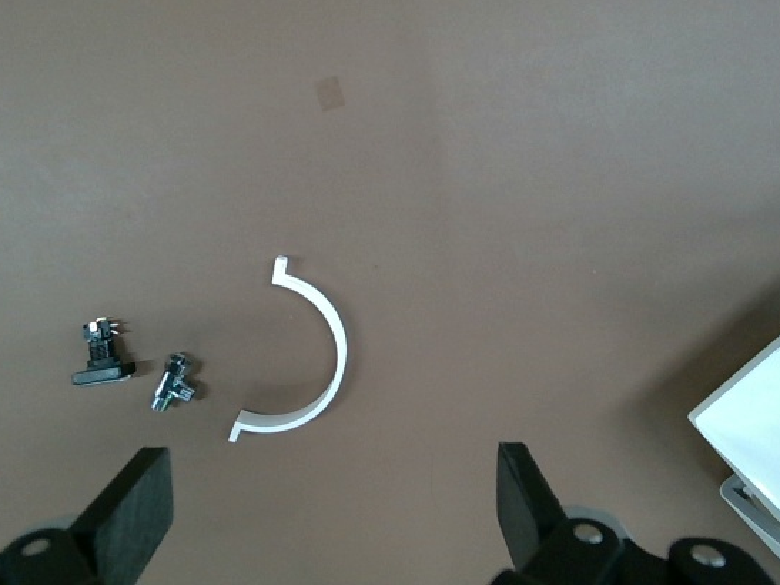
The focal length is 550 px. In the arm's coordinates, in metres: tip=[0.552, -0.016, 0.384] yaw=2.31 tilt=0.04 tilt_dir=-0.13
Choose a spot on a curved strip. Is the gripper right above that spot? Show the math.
Curved strip: pixel (248, 421)
Going straight down, the gripper lands at: (375, 265)
Offset right in the picture ~ -0.131 m
Offset up in the picture ~ -0.157 m
Picture right, in the arm's axes = (cos(yaw), sin(yaw)) = (cos(2.31), sin(2.31)) = (-0.674, 0.739)
Picture up, in the arm's axes = (-sin(yaw), cos(yaw)) = (-0.739, -0.674)
Move = offset right * picture right + offset up * picture up = -0.131 * (-0.674, 0.739) + (-0.157) * (-0.739, -0.674) = (0.204, 0.009) m
Target = tip + move = (0.552, -0.016) + (0.204, 0.009) = (0.756, -0.007) m
Length of the move = sqrt(0.204**2 + 0.009**2) = 0.204 m
Lined up (within 0.02 m)? 0.204 >= 0.02, so no
